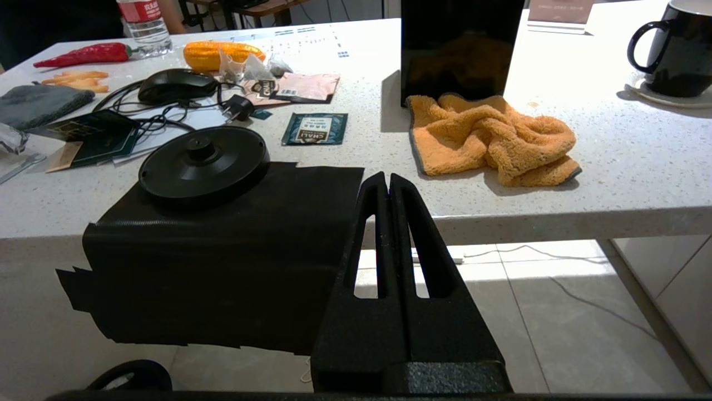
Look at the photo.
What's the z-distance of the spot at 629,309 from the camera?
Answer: 1.168 meters
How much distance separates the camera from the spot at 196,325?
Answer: 0.379 meters
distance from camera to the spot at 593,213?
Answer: 0.320 meters
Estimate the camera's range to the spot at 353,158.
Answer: 0.400 meters
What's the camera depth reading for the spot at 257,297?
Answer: 0.346 meters
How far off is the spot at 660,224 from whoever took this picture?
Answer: 0.329 meters
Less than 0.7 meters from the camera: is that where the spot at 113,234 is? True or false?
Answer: true
